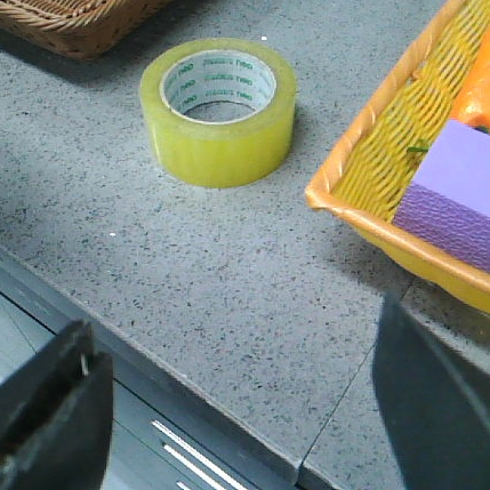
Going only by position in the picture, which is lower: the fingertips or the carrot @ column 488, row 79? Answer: the fingertips
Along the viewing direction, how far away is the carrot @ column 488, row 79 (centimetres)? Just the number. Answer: 38.9
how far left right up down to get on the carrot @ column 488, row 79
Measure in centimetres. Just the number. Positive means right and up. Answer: (+17.4, +1.4)
